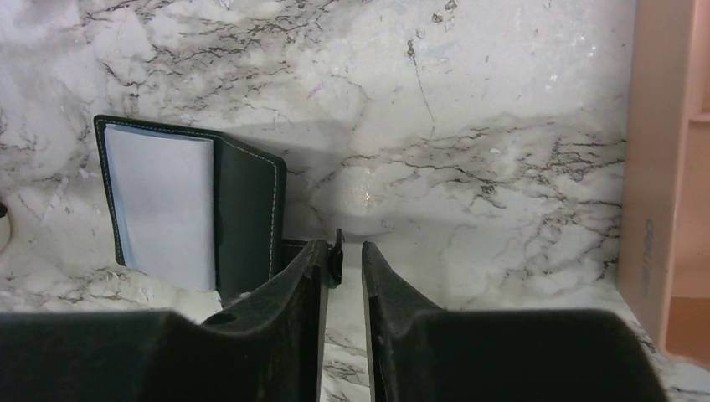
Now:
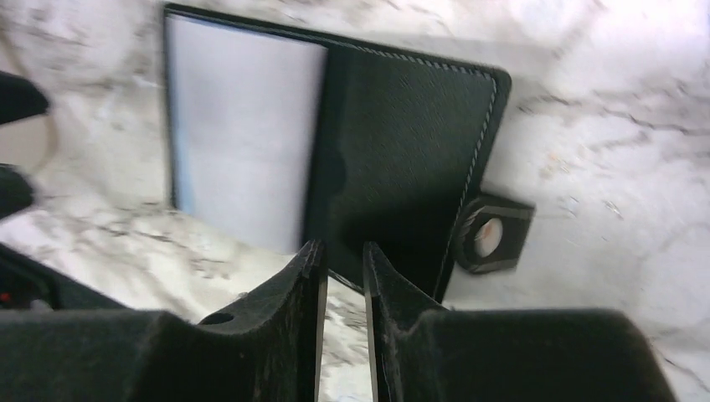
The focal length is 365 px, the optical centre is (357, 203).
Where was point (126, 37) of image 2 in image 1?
[70, 141]
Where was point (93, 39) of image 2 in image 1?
[41, 145]
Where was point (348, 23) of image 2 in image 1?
[225, 119]
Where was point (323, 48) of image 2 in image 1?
[210, 141]
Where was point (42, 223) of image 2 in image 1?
[4, 303]
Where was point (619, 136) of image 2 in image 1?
[403, 175]
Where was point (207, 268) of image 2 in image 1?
hidden
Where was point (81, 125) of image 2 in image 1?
[36, 212]
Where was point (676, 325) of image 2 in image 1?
[473, 295]
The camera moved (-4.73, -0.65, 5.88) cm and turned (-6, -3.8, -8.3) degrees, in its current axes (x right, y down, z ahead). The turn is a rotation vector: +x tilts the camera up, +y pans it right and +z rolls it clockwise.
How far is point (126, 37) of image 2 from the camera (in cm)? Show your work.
Same point in image 1: (70, 141)
Lens distortion: small
Corrected for the turn = (70, 141) rotated by (6, 3.8, 8.3) degrees = (114, 66)
Shift in y = 66 - 37 = 29 px
Pixels from centre = 66 - 203 = -137 px
Depth = (focal length * move down - pixels from centre * move ahead) / shift = (365 * (-0.65) - (-137) * 5.88) / 29 = (-237.25 - (-805.56)) / 29 = 568.31 / 29 = 19.6 cm
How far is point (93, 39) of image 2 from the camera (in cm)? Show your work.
Same point in image 1: (41, 145)
Lens distortion: small
Corrected for the turn = (41, 145) rotated by (6, 3.8, 8.3) degrees = (87, 67)
Shift in y = 67 - 39 = 28 px
Pixels from centre = 67 - 203 = -136 px
Depth = (focal length * move down - pixels from centre * move ahead) / shift = (365 * (-0.65) - (-136) * 5.88) / 28 = (-237.25 - (-799.68)) / 28 = 562.43 / 28 = 20.1 cm
